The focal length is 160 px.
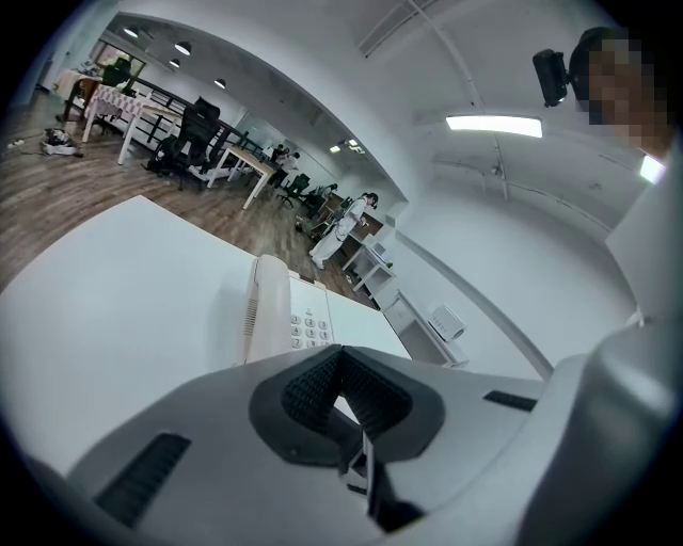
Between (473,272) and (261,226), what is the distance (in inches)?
124.33

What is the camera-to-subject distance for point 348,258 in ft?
14.291

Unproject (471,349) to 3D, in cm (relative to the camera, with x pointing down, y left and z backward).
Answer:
(101.9, -163.6, -157.4)

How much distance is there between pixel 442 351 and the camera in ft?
3.883

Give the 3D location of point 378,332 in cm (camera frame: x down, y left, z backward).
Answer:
(22.3, -13.1, -53.3)

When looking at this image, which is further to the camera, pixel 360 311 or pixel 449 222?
pixel 449 222

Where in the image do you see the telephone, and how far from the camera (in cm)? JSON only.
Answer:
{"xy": [288, 320], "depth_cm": 19.1}

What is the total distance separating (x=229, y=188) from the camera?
2.523 metres

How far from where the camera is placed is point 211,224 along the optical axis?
4.806ft

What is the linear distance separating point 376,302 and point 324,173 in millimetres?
4771

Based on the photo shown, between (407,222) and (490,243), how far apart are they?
1675mm

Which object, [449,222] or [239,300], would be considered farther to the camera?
[449,222]

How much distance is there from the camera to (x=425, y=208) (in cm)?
291.6

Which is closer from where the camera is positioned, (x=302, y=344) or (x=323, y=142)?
(x=302, y=344)

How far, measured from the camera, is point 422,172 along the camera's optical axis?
284.0 centimetres

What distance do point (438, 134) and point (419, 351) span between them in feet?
11.846

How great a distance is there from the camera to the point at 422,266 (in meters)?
2.624

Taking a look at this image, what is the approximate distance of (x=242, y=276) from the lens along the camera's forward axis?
0.952 feet
